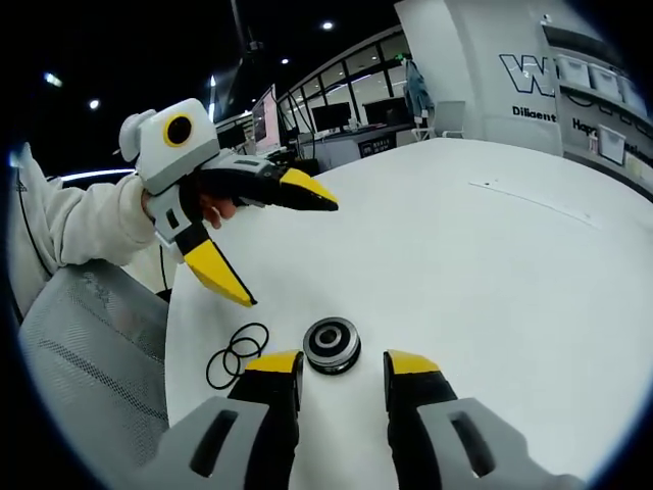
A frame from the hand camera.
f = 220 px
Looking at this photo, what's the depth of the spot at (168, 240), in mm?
Looks like 112mm.
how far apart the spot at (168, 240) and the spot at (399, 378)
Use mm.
Around 152mm, point to point.
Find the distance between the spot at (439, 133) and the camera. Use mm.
Maybe 1793mm.
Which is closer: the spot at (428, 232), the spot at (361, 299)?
The closer one is the spot at (361, 299).
